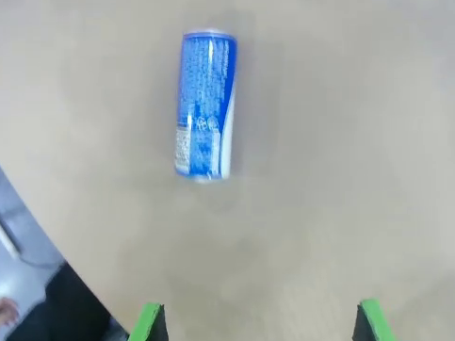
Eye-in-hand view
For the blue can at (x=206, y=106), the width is 52 mm.
